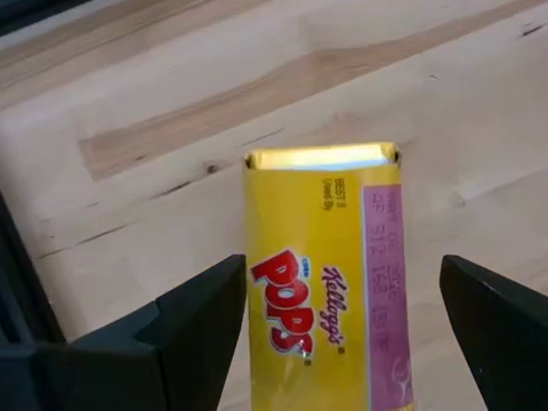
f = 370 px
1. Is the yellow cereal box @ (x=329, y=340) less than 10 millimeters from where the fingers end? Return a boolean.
false
